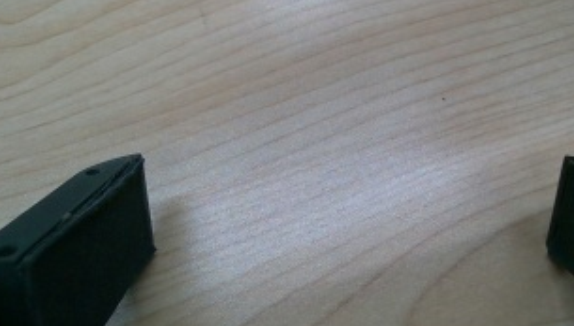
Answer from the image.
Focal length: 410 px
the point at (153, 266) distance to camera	97 mm
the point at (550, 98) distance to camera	109 mm
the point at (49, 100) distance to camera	117 mm
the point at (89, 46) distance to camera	124 mm
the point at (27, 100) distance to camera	117 mm
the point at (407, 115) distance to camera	109 mm
